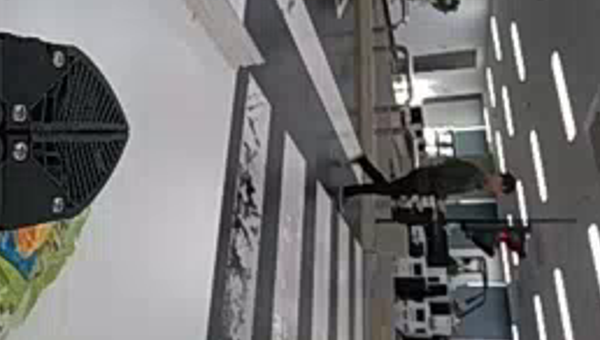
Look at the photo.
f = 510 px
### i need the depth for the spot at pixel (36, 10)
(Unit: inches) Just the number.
14

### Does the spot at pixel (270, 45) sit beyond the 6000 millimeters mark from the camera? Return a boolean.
False

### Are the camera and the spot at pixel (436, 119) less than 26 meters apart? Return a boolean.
True

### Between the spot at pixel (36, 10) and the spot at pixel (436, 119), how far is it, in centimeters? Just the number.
1110

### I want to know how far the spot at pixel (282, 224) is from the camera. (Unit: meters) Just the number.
3.37

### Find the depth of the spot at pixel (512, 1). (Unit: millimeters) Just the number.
9162

